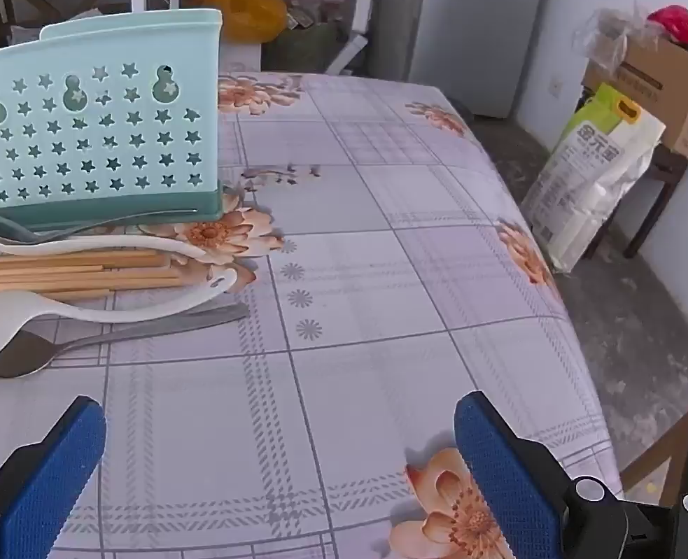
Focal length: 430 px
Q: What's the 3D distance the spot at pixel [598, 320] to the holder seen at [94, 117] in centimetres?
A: 116.9 centimeters
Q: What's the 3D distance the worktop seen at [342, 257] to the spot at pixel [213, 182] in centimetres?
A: 10.2 centimeters
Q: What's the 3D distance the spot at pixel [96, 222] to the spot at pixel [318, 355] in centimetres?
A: 18.6 centimeters
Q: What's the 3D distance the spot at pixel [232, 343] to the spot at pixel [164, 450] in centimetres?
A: 7.1 centimeters
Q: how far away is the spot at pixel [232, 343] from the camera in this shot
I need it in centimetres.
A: 22.3 centimeters
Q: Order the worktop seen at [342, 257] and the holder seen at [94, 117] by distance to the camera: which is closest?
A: The holder
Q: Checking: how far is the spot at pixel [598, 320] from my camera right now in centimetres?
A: 100.8 centimeters
